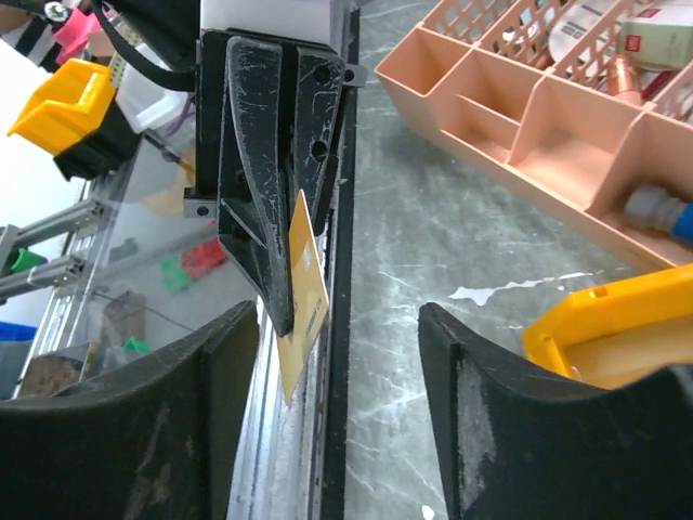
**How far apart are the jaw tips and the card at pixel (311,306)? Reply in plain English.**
Straight-line range from the fingertips to the card at pixel (311,306): 0.012 meters.

